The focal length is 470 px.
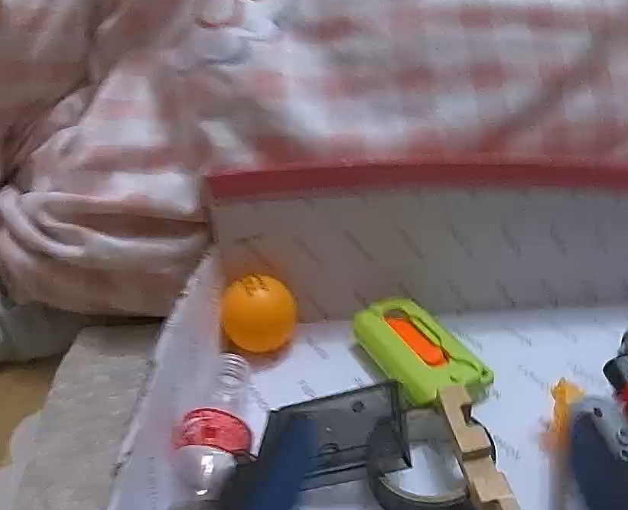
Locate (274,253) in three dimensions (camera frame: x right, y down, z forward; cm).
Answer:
(-2.0, -0.1, 24.2)

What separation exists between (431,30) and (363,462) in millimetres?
207

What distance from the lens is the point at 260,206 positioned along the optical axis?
230 mm

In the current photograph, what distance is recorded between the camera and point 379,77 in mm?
225

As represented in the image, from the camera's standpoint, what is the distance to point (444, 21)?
219 mm

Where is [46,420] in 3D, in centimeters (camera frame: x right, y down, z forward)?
(-15.0, 8.0, 21.2)

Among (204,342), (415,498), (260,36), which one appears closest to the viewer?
(415,498)

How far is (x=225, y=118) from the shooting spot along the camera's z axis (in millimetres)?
227

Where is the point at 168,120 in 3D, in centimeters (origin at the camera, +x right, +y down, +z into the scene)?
(-8.3, -7.4, 24.5)

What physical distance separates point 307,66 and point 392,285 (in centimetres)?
12.5

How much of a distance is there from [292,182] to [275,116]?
0.112 ft

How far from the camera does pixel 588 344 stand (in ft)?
0.701

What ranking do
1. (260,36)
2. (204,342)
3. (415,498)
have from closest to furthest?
(415,498) → (204,342) → (260,36)

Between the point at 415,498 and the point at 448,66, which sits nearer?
the point at 415,498

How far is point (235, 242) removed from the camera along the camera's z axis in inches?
9.42

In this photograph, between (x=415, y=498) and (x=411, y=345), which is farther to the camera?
(x=411, y=345)

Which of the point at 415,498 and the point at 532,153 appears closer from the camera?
the point at 415,498

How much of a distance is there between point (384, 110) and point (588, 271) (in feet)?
0.483

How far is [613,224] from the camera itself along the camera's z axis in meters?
0.218

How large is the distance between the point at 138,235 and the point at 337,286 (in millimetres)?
111

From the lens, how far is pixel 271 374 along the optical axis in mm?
230

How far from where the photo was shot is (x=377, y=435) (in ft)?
0.535
